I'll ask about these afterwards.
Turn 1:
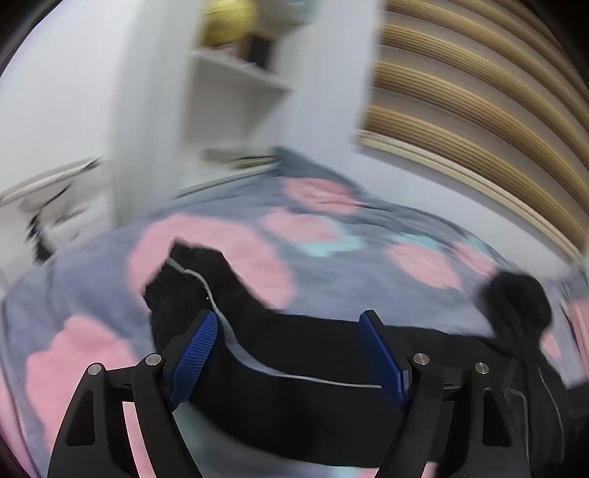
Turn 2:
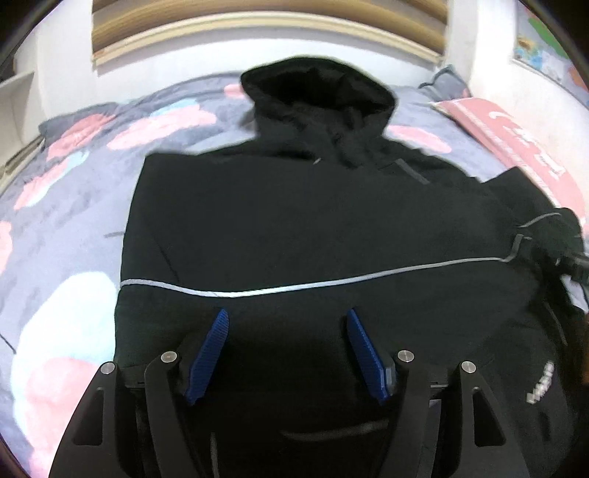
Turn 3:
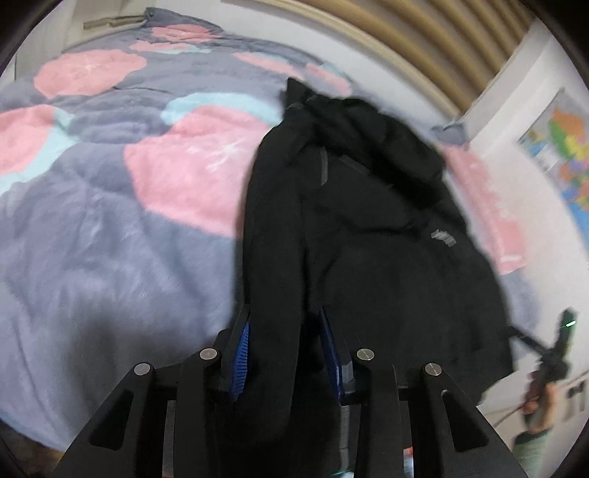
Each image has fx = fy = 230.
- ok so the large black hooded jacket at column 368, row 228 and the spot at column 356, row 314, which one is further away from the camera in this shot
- The large black hooded jacket at column 368, row 228
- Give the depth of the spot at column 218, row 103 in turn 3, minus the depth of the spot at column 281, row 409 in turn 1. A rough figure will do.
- 9 cm
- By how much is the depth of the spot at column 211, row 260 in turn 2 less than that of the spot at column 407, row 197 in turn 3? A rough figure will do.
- 19 cm
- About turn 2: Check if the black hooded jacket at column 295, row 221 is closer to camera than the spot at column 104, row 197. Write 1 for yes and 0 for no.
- 1
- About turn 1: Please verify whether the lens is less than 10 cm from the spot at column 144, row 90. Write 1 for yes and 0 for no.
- 0
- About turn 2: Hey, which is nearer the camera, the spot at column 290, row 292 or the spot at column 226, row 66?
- The spot at column 290, row 292
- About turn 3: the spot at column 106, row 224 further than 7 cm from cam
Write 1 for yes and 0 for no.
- 1
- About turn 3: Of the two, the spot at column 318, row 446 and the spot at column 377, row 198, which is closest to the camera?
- The spot at column 318, row 446
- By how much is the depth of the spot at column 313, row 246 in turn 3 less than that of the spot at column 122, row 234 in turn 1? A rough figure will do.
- 17 cm
